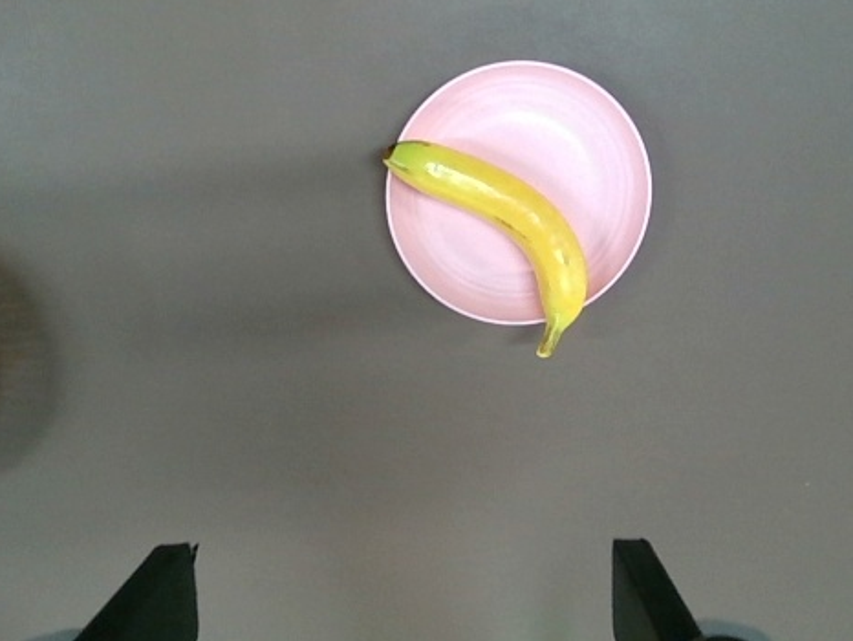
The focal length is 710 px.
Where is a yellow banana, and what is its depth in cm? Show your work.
Pixel: (456, 178)
Edges: (437, 144), (575, 315)
Span in the image = sqrt((575 - 437)**2 + (315 - 144)**2) = 220 px
Physical span ~ 16.1 cm
Depth = focal length * physical span / span in the image = 710 * 16.1 / 220 = 52.0 cm
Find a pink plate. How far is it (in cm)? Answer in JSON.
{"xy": [529, 118], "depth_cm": 52.4}
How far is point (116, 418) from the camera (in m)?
0.609
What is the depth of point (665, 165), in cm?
53.8
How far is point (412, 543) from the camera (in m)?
0.641
